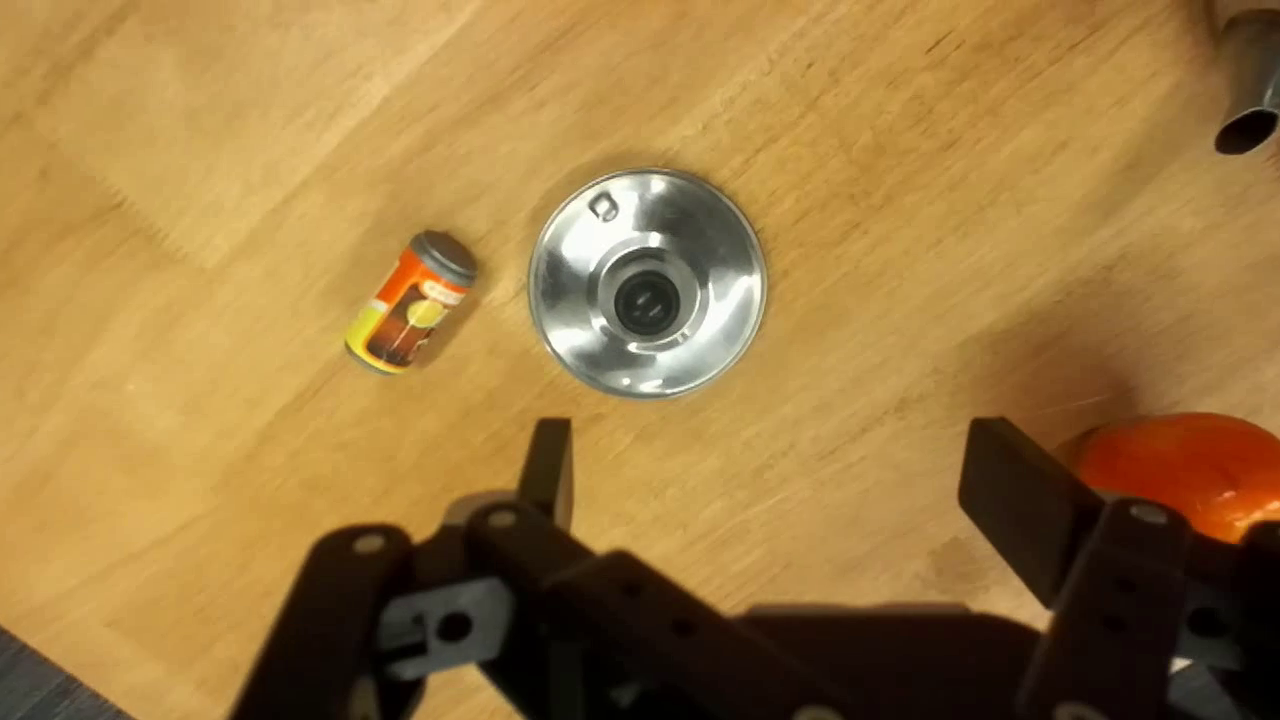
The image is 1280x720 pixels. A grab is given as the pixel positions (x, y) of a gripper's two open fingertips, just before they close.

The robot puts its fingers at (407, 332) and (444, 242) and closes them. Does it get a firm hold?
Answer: No

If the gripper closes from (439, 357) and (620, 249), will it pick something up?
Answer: No

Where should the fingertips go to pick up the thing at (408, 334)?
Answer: [[365, 260], [467, 333]]

